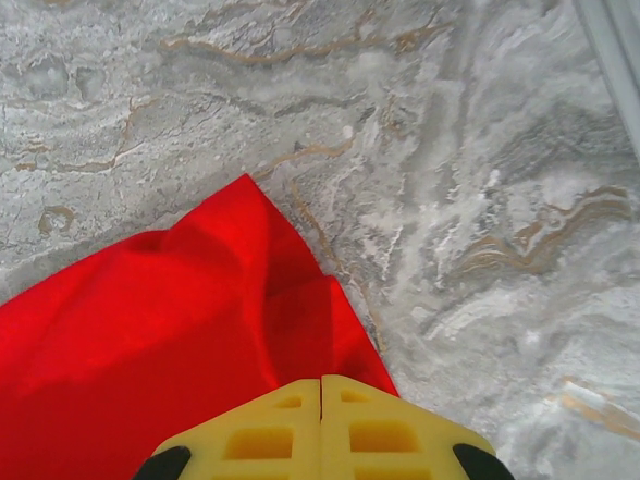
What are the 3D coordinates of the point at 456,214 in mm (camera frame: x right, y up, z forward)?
(56, 10, 176)

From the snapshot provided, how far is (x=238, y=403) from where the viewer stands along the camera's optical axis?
0.553 ft

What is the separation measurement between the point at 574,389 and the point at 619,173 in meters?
0.093

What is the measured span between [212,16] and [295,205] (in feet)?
0.273

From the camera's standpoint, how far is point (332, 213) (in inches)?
6.86

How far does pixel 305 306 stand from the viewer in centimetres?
17.0

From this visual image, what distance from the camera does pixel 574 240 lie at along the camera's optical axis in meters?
0.179

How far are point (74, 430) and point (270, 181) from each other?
0.416 feet

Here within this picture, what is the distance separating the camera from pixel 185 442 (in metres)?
0.066

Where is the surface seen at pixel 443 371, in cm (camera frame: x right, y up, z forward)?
(5.2, -5.5, 17.8)

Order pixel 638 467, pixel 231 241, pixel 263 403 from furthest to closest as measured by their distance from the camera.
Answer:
pixel 638 467
pixel 231 241
pixel 263 403

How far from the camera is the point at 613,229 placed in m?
0.179

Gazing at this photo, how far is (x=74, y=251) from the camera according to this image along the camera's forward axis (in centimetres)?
17.1

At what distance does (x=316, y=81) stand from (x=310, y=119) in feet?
0.051

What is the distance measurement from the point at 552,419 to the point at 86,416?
0.193m

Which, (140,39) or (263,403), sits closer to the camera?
(263,403)

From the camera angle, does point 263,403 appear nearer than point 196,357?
Yes

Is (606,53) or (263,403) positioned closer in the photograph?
(263,403)

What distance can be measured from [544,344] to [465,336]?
0.034m

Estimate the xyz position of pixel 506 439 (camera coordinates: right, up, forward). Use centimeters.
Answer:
(7.9, -8.5, 18.0)

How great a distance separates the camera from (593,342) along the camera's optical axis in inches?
7.10

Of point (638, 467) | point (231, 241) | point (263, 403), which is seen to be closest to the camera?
point (263, 403)

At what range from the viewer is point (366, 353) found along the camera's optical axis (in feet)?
0.561
